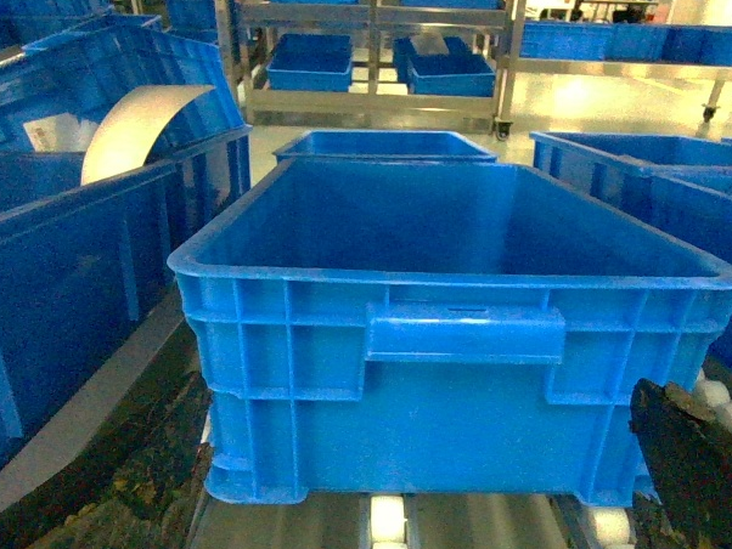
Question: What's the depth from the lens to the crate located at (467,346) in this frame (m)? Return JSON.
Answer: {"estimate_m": 0.249}

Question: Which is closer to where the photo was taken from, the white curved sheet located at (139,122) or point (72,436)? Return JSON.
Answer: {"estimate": "point (72,436)"}

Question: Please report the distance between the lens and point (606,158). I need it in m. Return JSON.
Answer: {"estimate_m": 0.714}

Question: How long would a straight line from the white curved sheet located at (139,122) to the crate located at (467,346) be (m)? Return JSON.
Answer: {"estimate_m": 0.505}

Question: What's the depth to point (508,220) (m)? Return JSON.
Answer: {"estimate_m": 0.646}

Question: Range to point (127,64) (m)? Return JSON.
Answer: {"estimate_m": 0.640}

